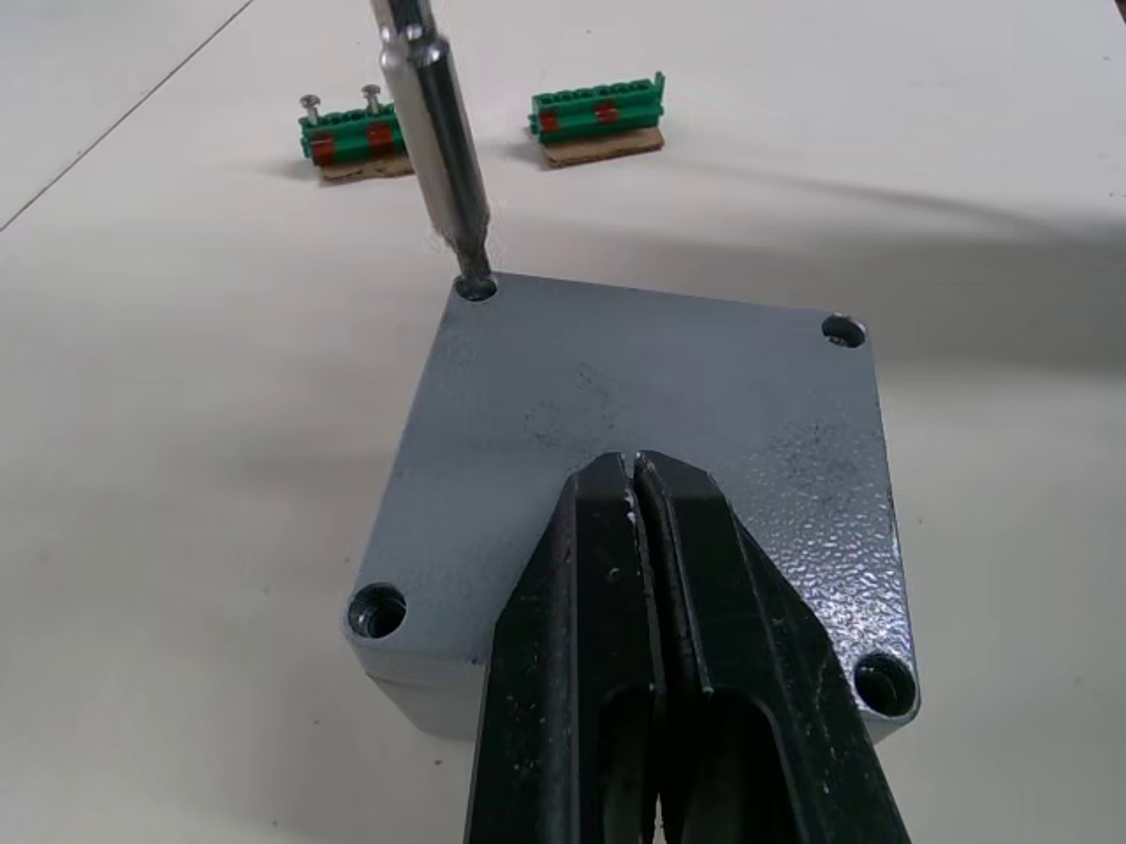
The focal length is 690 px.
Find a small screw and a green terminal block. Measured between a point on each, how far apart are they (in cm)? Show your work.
Small screw: pixel (310, 101), depth ≈ 22.7 cm
Green terminal block: pixel (604, 109), depth ≈ 24.3 cm
Offset across the image ≈ 9.8 cm
Depth offset = 24.3 − 22.7 = 1.6 cm
Straight-line distance = √(offset across the image² + depth offset²) = √(9.8² + 1.6²) = 9.9 cm
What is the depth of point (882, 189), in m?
0.242
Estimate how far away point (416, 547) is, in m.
0.097
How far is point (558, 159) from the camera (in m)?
0.243
